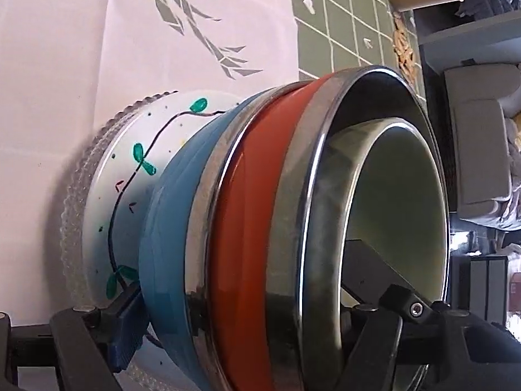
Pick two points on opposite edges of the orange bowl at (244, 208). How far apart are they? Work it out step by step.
Actual size ≈ 8.5 cm
Opposite edges: (234, 388), (278, 98)
Apparent size = √((278 - 234)² + (388 - 98)²) = 293 px
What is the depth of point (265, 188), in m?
0.104
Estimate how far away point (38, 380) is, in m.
0.149
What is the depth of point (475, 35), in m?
2.111
